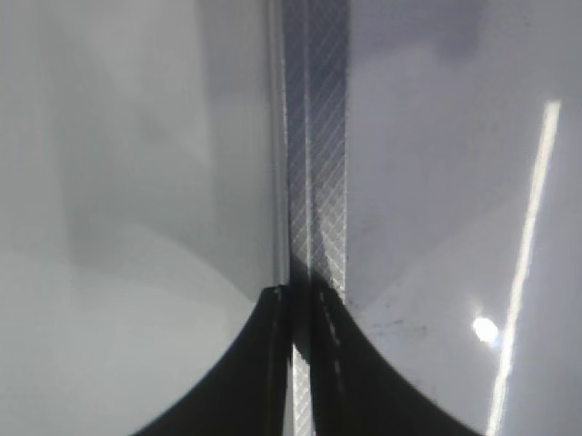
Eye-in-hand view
<question>Is the surface at column 185, row 349 less than 70 mm out from the lens? Yes or no?</question>
<answer>No.</answer>
<question>Depth estimate for the surface at column 554, row 242, please.</question>
<answer>145 mm.</answer>
<question>How far is it from the surface at column 556, row 43 over to the surface at column 486, row 91?</question>
<answer>23 mm.</answer>
<question>Could you estimate how far the surface at column 486, row 91 is from the camera?</question>
<answer>124 mm.</answer>
<question>nearer the camera? the surface at column 556, row 43 or the surface at column 455, row 345</question>
<answer>The surface at column 556, row 43.</answer>
